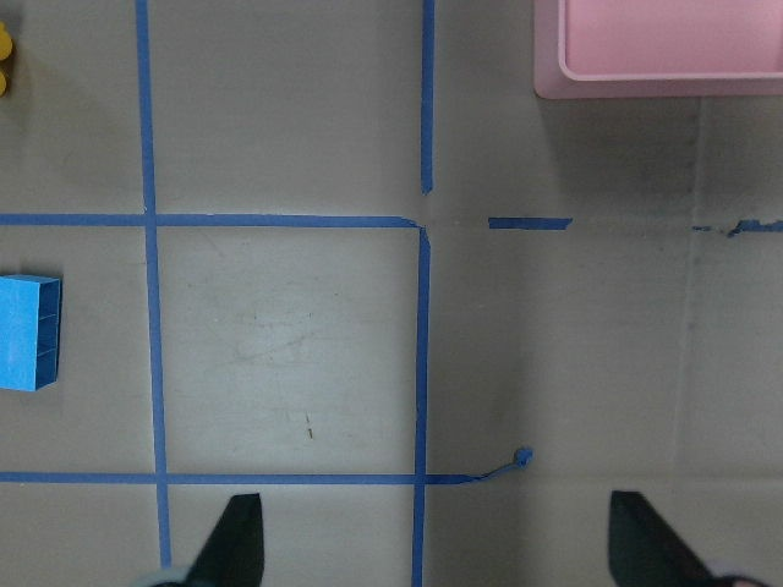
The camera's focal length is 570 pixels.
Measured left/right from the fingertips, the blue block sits 32.1cm left.
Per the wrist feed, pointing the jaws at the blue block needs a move up.
